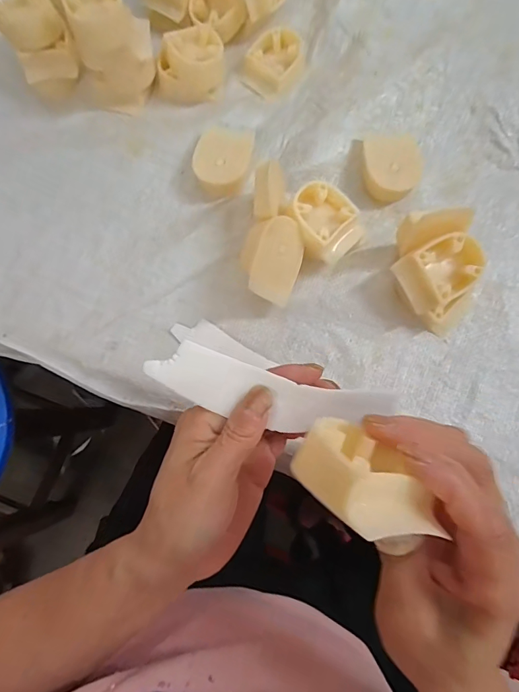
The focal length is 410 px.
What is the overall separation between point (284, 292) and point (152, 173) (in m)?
0.174

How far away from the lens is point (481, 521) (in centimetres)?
14.8

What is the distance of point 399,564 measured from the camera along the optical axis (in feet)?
0.575

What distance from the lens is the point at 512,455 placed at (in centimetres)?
32.2

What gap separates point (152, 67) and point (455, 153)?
29.1cm

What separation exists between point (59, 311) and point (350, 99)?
0.321 metres

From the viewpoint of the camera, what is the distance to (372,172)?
362mm

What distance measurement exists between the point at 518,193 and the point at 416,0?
0.222m

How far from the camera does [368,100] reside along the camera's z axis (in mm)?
376

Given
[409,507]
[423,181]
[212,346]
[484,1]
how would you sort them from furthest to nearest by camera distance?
1. [484,1]
2. [423,181]
3. [212,346]
4. [409,507]

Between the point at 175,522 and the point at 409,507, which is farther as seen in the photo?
the point at 175,522

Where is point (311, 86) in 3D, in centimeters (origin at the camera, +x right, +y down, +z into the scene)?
(5.0, -24.9, 39.4)

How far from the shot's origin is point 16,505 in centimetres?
78.6

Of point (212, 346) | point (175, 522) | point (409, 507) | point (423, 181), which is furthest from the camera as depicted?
point (423, 181)

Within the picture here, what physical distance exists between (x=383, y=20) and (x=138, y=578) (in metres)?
0.504

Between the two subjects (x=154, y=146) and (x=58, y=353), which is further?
(x=154, y=146)

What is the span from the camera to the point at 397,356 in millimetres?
342

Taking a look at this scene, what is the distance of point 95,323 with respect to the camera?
34.4 cm

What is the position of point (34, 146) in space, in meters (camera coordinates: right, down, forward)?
(-0.209, -0.185, 0.383)

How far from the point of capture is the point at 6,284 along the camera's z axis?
353 millimetres

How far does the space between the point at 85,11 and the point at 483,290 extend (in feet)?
1.308

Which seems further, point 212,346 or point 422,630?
point 212,346

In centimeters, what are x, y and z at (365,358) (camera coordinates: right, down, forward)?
(8.8, 1.1, 34.1)
